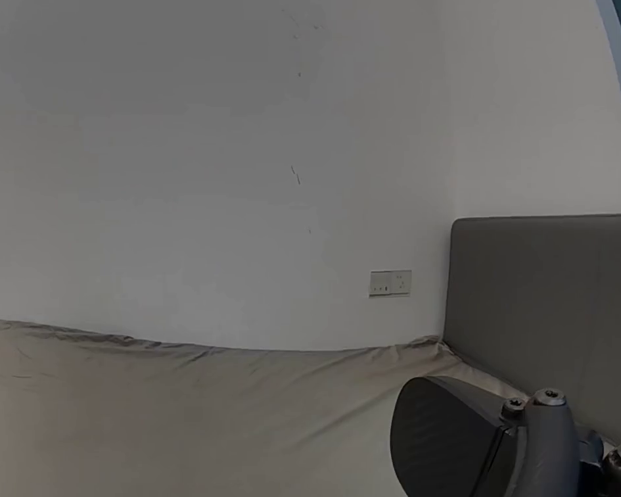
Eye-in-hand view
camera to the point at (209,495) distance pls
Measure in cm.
57.7 cm
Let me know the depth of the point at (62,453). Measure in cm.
56.8 cm
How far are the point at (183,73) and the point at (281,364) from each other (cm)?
112.1 cm
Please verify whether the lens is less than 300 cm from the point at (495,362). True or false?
true
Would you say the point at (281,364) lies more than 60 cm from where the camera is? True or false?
true
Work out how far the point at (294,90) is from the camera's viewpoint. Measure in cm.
134.7 cm
